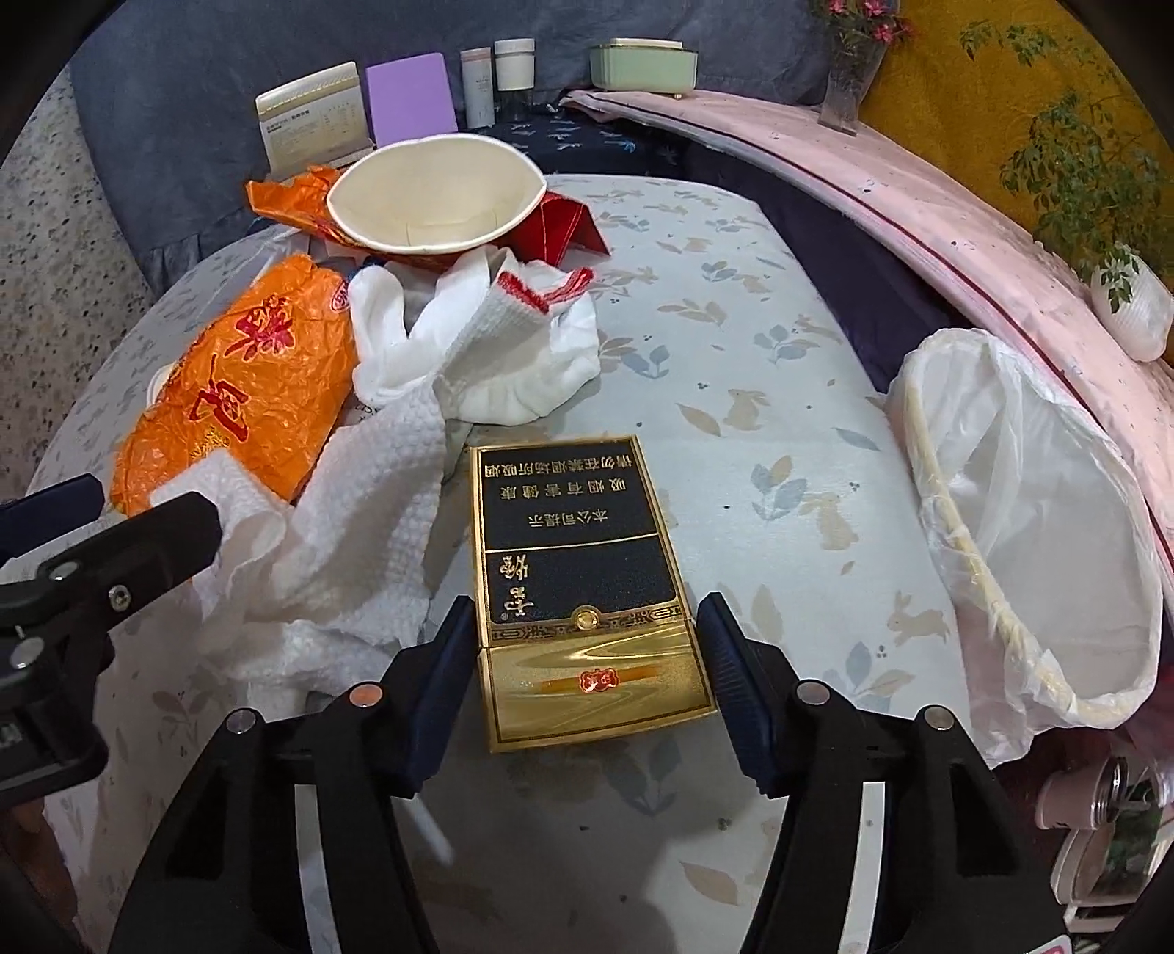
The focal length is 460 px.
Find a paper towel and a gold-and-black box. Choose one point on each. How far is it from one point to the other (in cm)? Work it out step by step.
Paper towel: at (366, 536), depth ~ 11.3 cm
Gold-and-black box: at (580, 572), depth ~ 11.0 cm
Difference across the image ~ 5.9 cm
Depth difference = 11.3 - 11.0 = 0.3 cm
Total distance = sqrt(difference across the image**2 + depth difference**2) = sqrt(5.9**2 + 0.3**2) = 5.9 cm
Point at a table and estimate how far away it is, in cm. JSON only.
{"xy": [734, 352], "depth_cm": 19.2}
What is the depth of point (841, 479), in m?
0.150
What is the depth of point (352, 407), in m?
0.159
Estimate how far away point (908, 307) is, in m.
0.395
